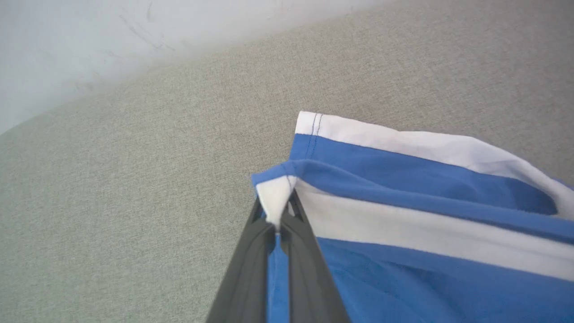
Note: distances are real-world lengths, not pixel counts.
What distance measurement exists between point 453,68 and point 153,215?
1.102 feet

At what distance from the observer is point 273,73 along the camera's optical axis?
0.250 metres

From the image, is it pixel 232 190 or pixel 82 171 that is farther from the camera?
pixel 82 171

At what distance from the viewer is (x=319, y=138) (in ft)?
0.662

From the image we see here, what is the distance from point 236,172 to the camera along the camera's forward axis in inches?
8.25

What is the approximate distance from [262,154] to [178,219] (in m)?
0.097

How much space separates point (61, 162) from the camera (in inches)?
9.77

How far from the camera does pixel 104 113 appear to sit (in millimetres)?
265

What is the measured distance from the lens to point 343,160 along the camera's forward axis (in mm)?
187

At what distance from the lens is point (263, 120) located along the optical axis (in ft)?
0.747

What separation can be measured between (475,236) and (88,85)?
1.865 feet

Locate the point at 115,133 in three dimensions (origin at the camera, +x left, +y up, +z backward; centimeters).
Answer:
(19.6, 2.7, -25.0)

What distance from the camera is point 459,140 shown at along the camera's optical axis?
0.185 m

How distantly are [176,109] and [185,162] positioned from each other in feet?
0.227

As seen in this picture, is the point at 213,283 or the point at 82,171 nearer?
the point at 213,283

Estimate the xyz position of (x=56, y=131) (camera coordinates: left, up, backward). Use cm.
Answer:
(29.0, 3.2, -26.7)

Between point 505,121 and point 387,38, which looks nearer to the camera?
point 505,121
